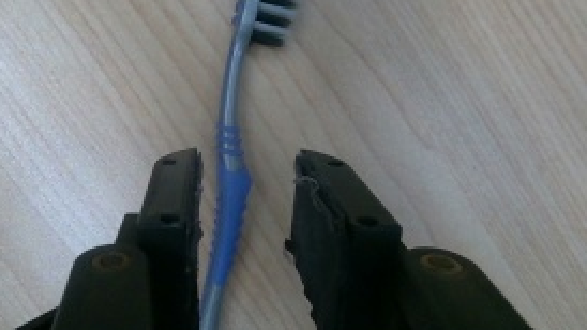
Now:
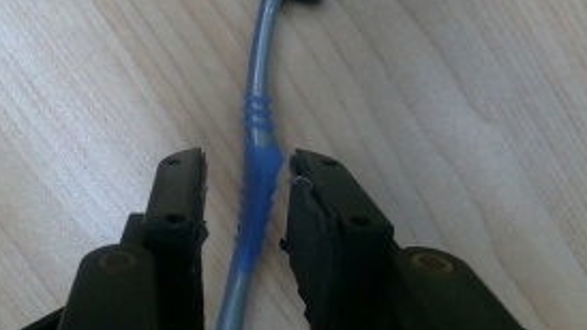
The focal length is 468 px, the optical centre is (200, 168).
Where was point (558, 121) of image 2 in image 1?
[489, 148]
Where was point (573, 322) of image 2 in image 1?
hidden
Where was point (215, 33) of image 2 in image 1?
[191, 70]
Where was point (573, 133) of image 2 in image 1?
[502, 159]
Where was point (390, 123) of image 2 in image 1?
[346, 150]
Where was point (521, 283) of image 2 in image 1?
hidden
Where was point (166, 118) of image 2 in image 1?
[147, 146]
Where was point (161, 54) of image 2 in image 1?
[143, 89]
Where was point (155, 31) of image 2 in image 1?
[137, 68]
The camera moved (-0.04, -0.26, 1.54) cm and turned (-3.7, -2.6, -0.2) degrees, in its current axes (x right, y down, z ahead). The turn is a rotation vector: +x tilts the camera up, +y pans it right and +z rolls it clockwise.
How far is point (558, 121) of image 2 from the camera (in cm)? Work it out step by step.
Match in image 1: (489, 148)
Lens distortion: small
Without the rotation = (489, 148) rotated by (3.7, 2.6, 0.2) degrees = (521, 118)
Shift in x = 521 - 558 = -37 px
Pixels from centre = 521 - 200 = 321 px
Depth = (focal length * move right - pixels from centre * move ahead) / shift = (468 * (-0.04) - 321 * 1.54) / (-37) = (-18.72 - 494.34) / (-37) = -513.06 / (-37) = 13.9 cm
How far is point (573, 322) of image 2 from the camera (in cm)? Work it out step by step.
Match in image 1: hidden, so can't triangulate
Estimated depth ≈ 14.9 cm
